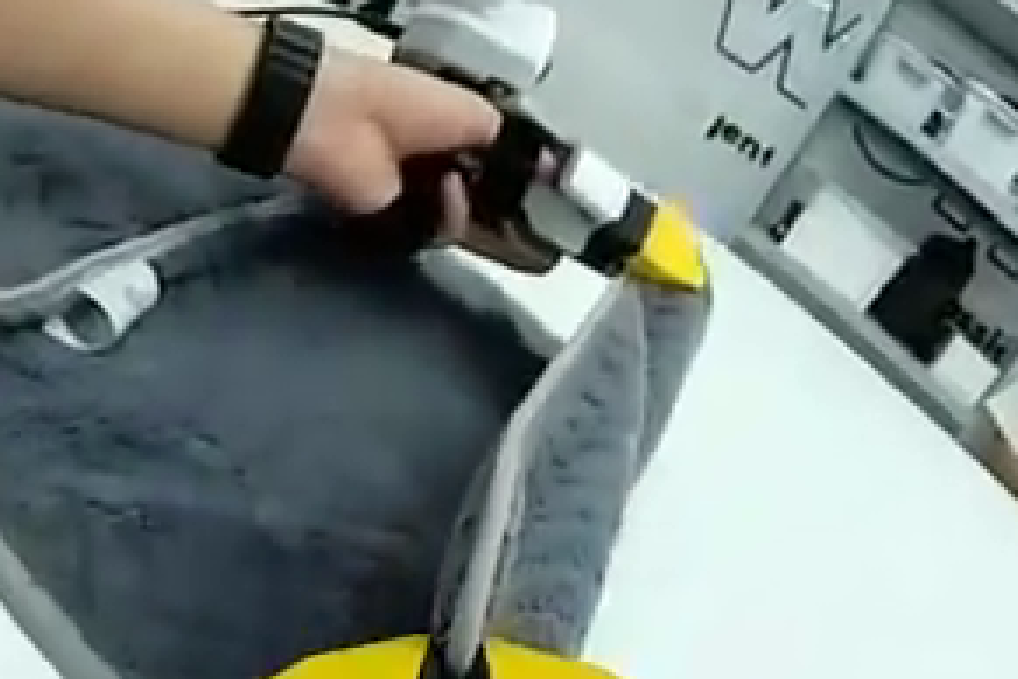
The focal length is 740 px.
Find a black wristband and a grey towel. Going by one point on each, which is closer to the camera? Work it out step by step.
Black wristband: pixel (278, 92), depth ≈ 26.7 cm
Grey towel: pixel (246, 488), depth ≈ 20.7 cm
Comparison: 20.7 < 26.7
Answer: grey towel
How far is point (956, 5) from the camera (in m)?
1.89
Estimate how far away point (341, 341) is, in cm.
30.3
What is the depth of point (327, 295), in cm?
32.9
